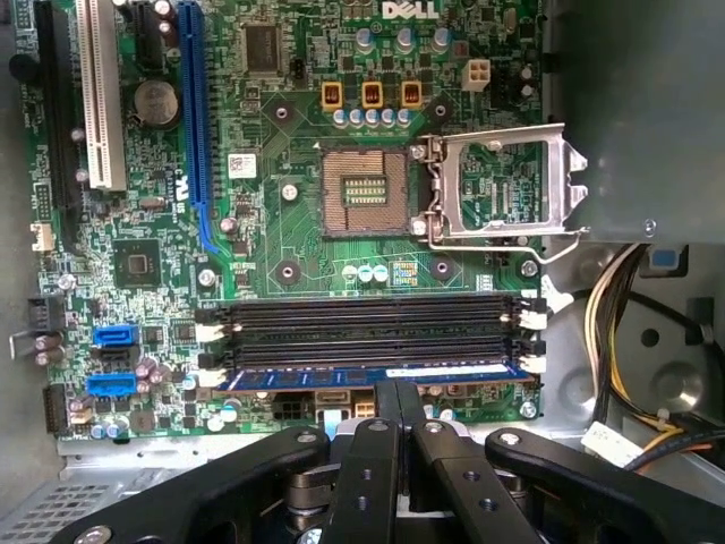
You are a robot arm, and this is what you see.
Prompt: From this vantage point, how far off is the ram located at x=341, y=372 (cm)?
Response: 20.7 centimeters.

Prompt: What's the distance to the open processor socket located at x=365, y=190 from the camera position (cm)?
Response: 21.4 centimeters.

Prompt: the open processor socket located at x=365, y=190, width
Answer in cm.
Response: 3.9 centimeters.

